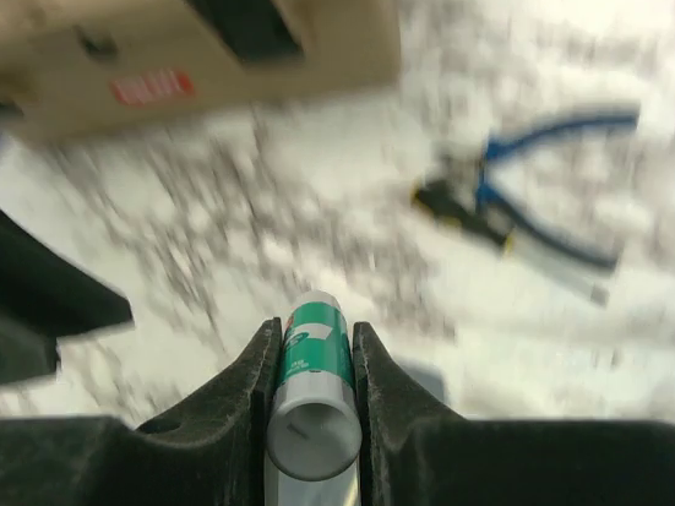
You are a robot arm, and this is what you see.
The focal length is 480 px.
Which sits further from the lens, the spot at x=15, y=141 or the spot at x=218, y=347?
spot at x=15, y=141
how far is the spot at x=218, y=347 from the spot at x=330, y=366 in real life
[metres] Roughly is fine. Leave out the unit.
0.32
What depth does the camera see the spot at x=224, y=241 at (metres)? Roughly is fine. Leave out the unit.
0.43
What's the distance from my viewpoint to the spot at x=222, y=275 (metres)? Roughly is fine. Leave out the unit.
0.43
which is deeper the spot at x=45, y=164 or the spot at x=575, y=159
spot at x=45, y=164
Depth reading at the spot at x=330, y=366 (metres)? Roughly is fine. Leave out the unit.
0.11
